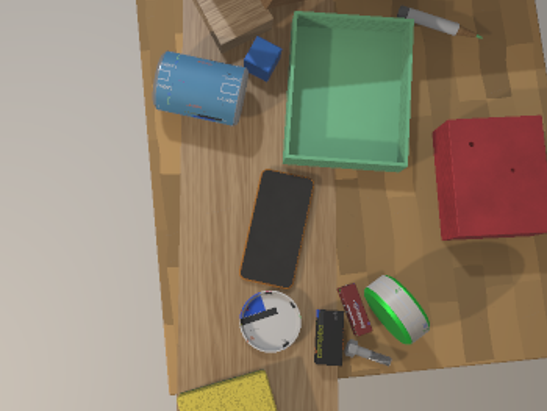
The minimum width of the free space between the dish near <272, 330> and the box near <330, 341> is 2.1 cm.
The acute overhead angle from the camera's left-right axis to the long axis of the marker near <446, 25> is 18°.
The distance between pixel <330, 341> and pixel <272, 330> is 7.4 cm.
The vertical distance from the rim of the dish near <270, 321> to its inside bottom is 0.9 cm.
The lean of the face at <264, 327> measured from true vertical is 90°.
